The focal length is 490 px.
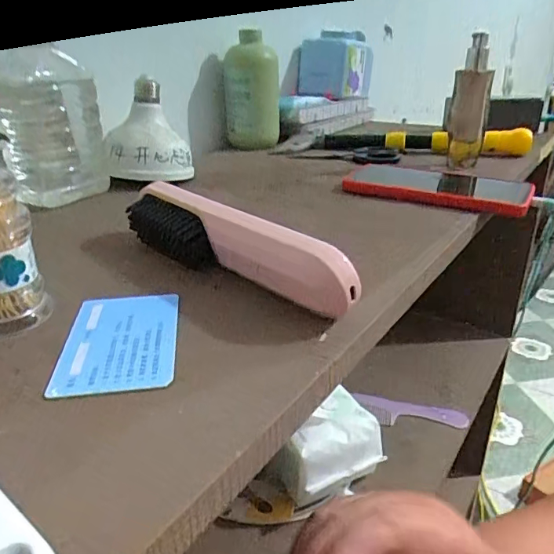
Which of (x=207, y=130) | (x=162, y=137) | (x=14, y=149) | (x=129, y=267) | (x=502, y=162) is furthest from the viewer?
(x=207, y=130)

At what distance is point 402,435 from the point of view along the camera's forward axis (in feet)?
2.162

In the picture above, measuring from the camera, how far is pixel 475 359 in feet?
2.709

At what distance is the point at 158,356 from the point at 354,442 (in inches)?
14.72

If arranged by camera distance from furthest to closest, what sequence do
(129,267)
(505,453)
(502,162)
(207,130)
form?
(505,453) → (207,130) → (502,162) → (129,267)

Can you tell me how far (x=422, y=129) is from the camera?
0.835 m

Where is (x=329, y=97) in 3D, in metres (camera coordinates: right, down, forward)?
(0.082, -0.282, 0.767)

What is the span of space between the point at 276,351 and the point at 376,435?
0.369 metres

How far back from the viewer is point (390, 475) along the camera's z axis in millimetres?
624

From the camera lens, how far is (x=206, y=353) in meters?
0.235

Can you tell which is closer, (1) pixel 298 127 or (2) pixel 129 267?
(2) pixel 129 267

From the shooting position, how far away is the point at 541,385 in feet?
6.805

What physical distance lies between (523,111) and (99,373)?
0.718 meters

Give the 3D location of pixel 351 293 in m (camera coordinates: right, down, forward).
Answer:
(0.037, 0.008, 0.243)

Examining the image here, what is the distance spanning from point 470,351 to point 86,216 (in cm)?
64.4

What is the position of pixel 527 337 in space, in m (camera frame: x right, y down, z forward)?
(1.175, 0.285, 2.283)

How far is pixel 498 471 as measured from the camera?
5.544 feet

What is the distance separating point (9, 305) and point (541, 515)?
1.065 ft

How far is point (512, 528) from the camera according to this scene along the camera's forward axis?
0.274 m

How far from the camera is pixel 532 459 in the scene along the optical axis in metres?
1.688

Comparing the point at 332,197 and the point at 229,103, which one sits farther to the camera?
the point at 229,103

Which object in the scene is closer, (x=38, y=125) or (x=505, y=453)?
(x=38, y=125)

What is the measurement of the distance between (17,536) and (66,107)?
41.5 centimetres
